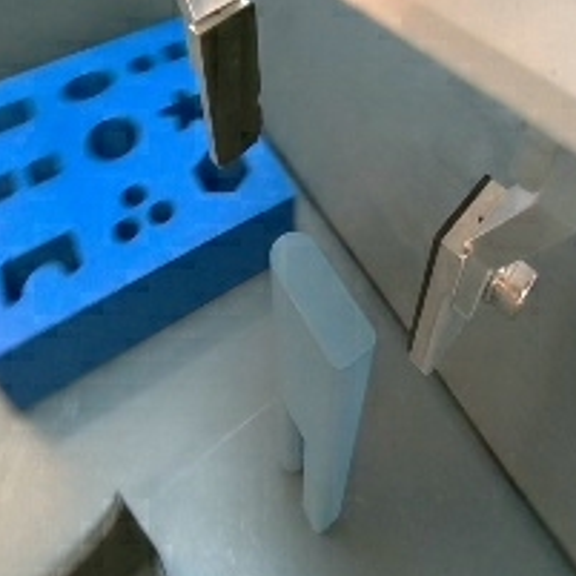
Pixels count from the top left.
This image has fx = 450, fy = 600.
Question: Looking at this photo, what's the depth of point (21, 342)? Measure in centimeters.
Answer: 28.3 cm

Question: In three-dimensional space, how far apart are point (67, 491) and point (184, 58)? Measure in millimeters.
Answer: 301 mm

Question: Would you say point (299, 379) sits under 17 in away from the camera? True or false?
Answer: True

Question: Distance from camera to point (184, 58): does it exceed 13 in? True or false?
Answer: True

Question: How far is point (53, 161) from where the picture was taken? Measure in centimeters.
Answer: 37.0 cm

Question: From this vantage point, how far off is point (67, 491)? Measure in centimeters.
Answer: 28.8 cm

